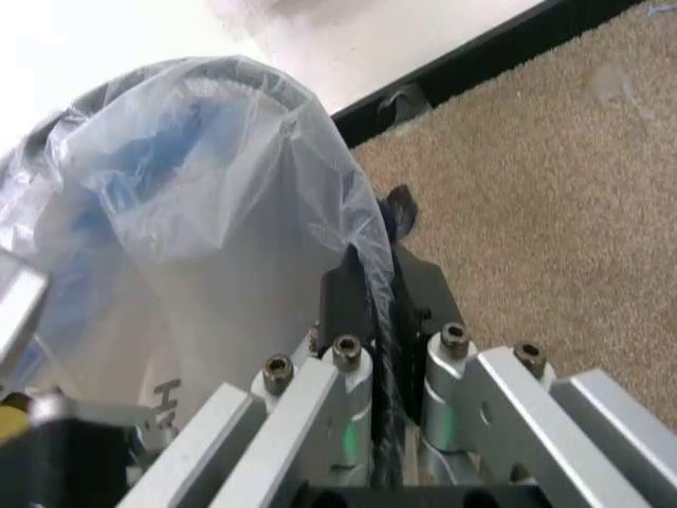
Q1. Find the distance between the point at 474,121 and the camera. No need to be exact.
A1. 44 cm

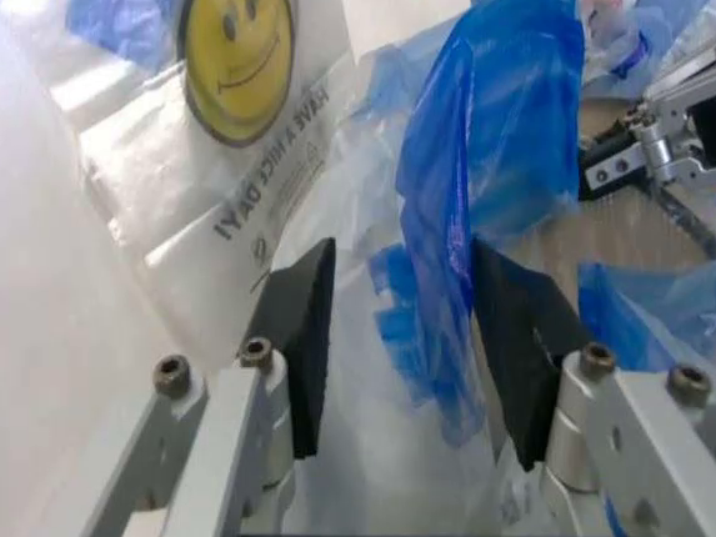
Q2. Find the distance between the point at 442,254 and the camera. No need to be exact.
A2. 15 cm

